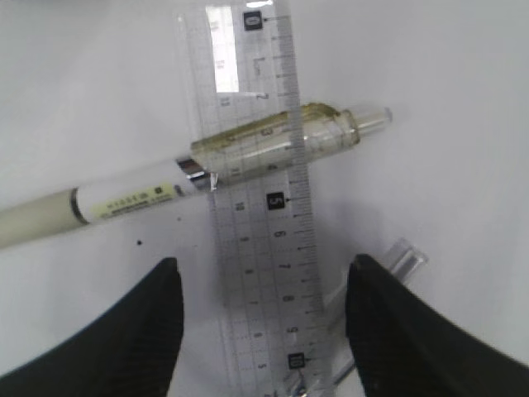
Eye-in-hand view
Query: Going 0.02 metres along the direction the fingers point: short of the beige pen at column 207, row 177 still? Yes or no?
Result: No
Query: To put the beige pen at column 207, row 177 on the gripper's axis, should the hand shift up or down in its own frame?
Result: Up
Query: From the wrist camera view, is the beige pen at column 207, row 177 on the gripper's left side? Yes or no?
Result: Yes
